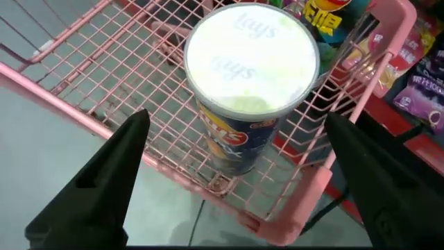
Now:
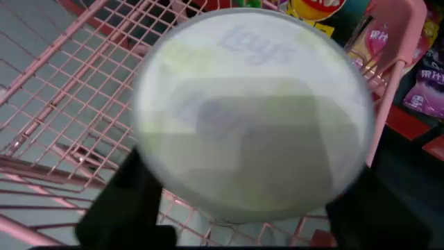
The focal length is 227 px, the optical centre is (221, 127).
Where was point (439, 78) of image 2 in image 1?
[427, 84]
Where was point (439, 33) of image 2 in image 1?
[434, 45]
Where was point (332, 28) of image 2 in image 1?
[340, 19]
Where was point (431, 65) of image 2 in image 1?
[423, 72]
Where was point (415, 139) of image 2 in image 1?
[399, 135]
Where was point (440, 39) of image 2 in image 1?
[434, 51]
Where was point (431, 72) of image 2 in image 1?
[421, 78]
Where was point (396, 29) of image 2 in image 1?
[391, 28]
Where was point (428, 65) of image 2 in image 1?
[420, 72]
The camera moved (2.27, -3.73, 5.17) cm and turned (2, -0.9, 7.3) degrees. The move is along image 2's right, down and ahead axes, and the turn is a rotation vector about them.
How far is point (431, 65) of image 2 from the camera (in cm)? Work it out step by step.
Same point in image 1: (423, 72)
Lens distortion: small
Without the rotation = (423, 72) rotated by (-2, 0.9, -7.3) degrees = (419, 54)
Disparity in x = 419 - 431 = -12 px
Pixels from centre = 419 - 221 = 198 px
Depth = (focal length * move right - pixels from centre * move ahead) / disparity = (227 * 2.27 - 198 * 5.17) / (-12) = (515.29 - 1023.66) / (-12) = -508.37 / (-12) = 42.4 cm
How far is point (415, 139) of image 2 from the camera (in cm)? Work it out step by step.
Same point in image 1: (399, 135)
Lens distortion: small
Without the rotation = (399, 135) rotated by (-2, 0.9, -7.3) degrees = (405, 120)
Disparity in y = 120 - 139 = -19 px
Pixels from centre = 120 - 127 = -7 px
Depth = (focal length * move down - pixels from centre * move ahead) / disparity = (227 * (-3.73) - (-7) * 5.17) / (-19) = (-846.71 - (-36.19)) / (-19) = -810.52 / (-19) = 42.7 cm
